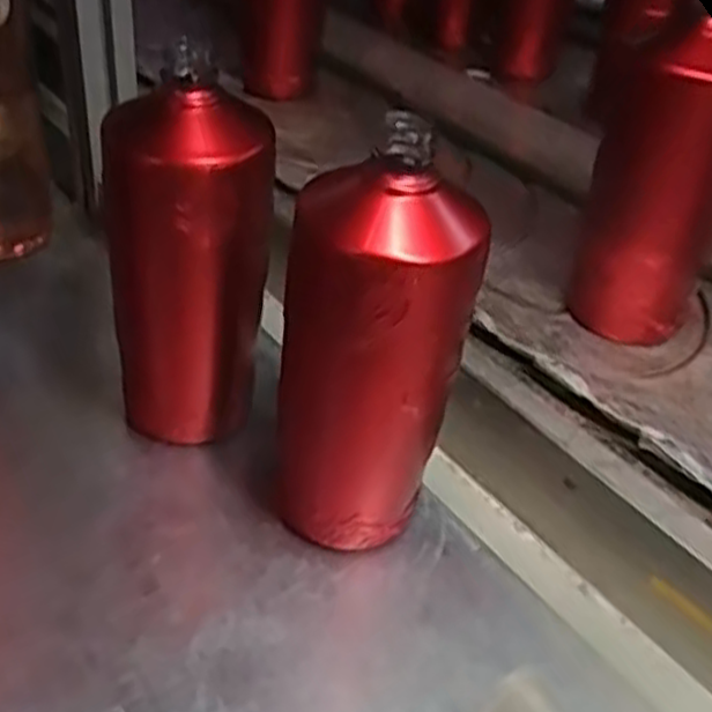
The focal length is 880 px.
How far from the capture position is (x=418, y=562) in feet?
1.529

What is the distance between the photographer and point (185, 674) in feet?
1.292

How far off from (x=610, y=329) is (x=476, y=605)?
22.4 cm

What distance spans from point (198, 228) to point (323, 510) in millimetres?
155

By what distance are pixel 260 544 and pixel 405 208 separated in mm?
194

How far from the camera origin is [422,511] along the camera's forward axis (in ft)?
1.609

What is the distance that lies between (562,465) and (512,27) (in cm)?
67.0

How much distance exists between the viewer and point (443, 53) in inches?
43.59

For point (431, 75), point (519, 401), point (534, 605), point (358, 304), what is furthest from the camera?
point (431, 75)

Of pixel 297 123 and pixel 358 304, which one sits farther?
pixel 297 123

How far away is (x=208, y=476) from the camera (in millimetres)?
486

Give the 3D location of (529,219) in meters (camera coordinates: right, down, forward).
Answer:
(0.142, -0.112, 0.723)

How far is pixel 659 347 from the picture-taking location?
1.944ft

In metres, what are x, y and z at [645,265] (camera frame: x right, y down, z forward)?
(0.181, -0.057, 0.557)

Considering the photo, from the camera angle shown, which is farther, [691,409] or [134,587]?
[691,409]

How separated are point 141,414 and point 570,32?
2.346 feet

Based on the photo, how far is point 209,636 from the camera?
1.349 ft

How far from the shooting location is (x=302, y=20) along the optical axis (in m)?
0.857

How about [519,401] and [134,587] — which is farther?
[519,401]

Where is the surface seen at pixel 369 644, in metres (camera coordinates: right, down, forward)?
(0.006, 0.134, 0.418)

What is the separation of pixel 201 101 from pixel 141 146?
0.122ft

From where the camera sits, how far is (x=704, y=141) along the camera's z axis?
0.514m

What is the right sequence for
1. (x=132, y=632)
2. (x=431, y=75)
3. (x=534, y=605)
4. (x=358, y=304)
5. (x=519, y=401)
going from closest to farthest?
(x=358, y=304), (x=132, y=632), (x=534, y=605), (x=519, y=401), (x=431, y=75)
